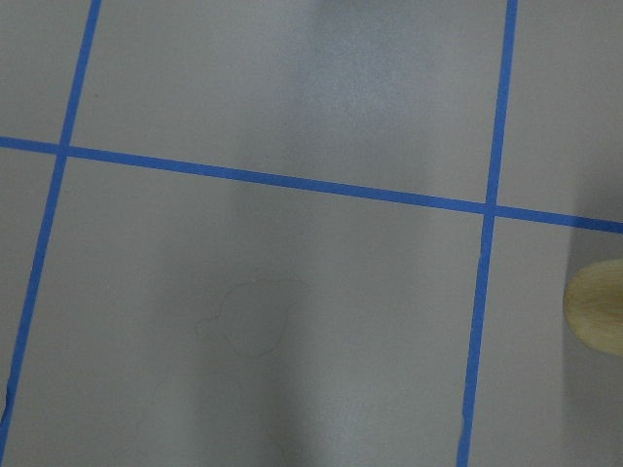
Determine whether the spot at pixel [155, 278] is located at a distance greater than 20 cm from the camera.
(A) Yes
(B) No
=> (A) Yes
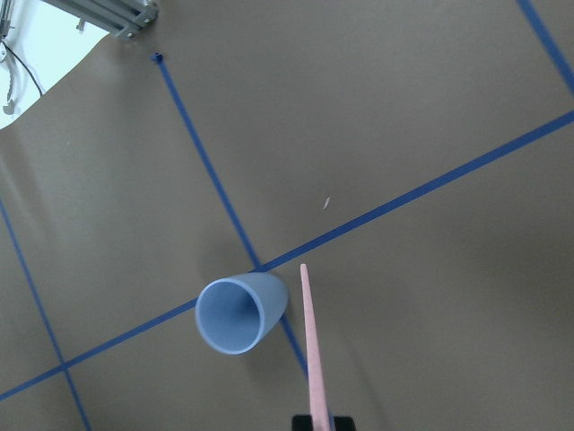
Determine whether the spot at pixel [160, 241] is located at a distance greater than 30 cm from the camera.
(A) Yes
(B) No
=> (A) Yes
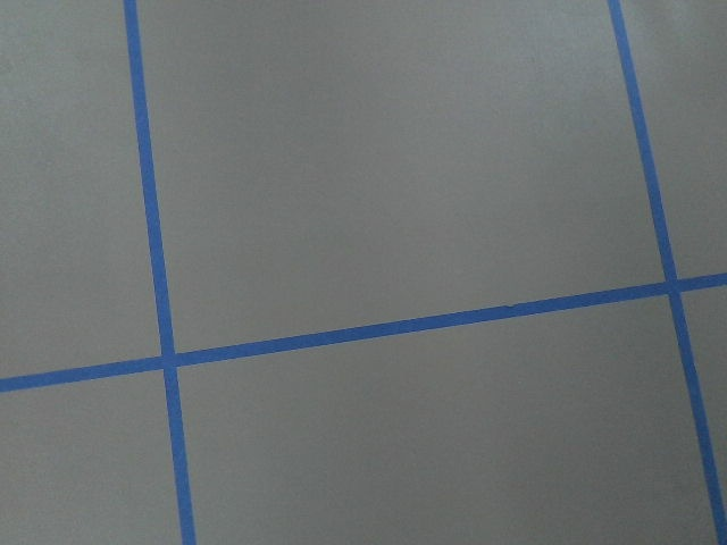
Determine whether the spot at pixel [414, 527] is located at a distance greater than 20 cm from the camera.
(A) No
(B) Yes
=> (B) Yes
